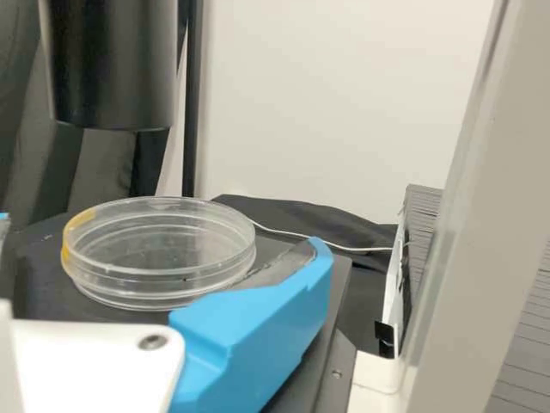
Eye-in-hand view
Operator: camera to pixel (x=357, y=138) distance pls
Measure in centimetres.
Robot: 73.5 centimetres or so.
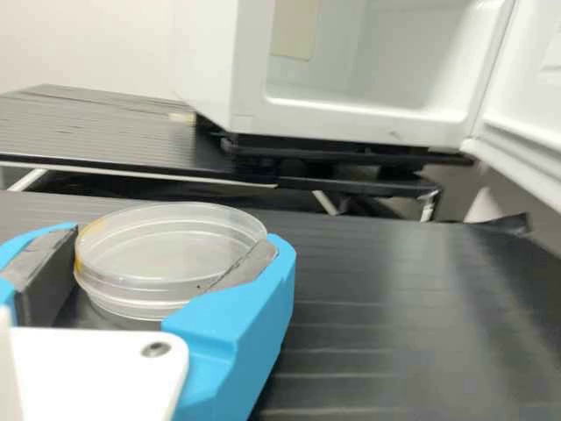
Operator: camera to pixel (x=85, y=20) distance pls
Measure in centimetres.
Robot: 87.5 centimetres or so.
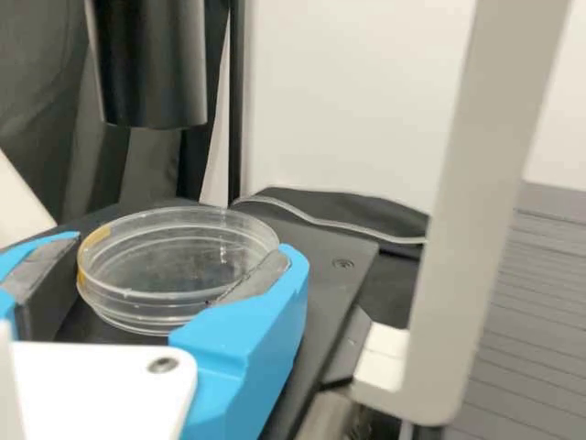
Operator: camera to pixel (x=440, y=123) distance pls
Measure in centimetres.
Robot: 71.6 centimetres or so.
